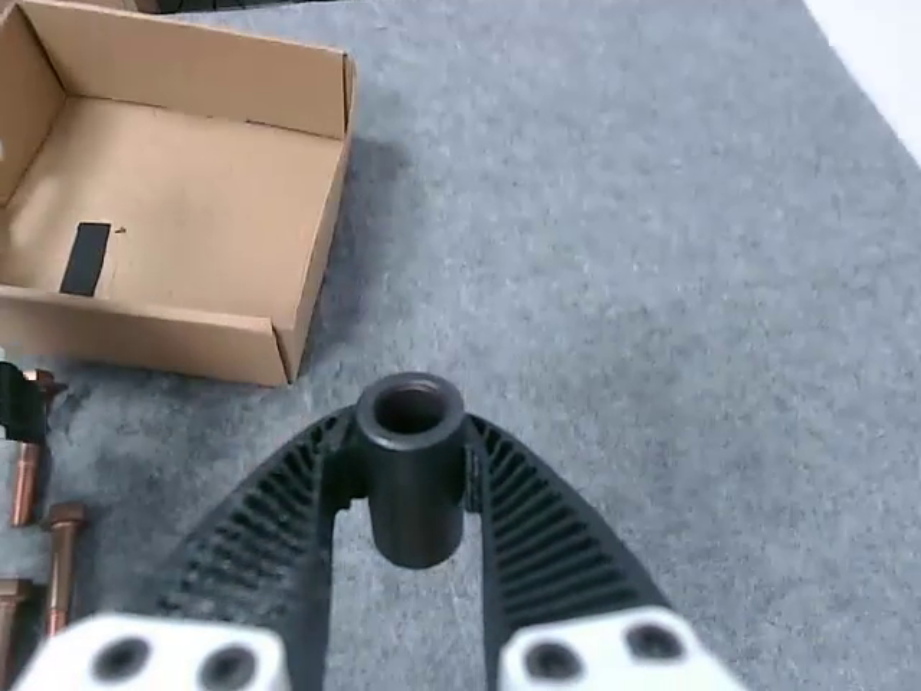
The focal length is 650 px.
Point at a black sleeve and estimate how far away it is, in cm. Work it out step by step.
Pixel: (412, 477)
Endpoints: (366, 469), (466, 471)
Size in pixels = √((466 − 366)² + (471 − 469)²) = 100 px
True size ≈ 1.9 cm
Depth = focal length × true size ÷ size in pixels = 650 × 1.9 ÷ 100 = 12.3 cm
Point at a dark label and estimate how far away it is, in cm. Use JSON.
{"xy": [88, 261], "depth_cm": 36.8}
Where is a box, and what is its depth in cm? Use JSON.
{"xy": [173, 330], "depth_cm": 29.8}
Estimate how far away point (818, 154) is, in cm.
47.3
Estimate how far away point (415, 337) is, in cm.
37.5
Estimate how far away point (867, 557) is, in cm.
35.6
